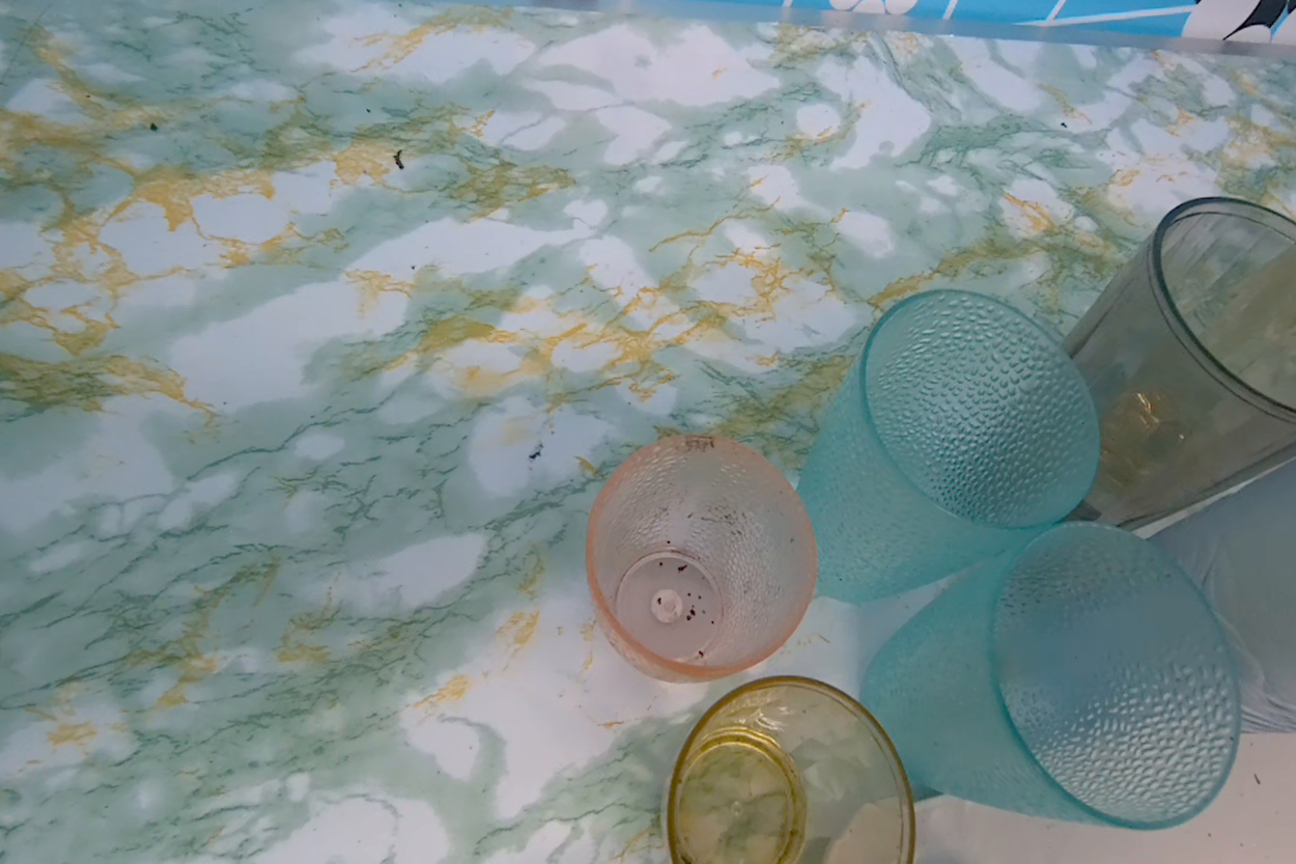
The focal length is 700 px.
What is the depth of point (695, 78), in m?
0.393
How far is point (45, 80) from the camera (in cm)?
30.9
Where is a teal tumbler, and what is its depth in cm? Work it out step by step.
Location: (957, 445)
Edge pixels: (883, 316), (981, 560)
Span in pixels = sqrt((981 - 883)**2 + (560 - 316)**2) = 263 px
Actual span ~ 7.6 cm
Depth = focal length * actual span / span in pixels = 700 * 7.6 / 263 = 20.2 cm
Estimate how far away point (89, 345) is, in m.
0.277
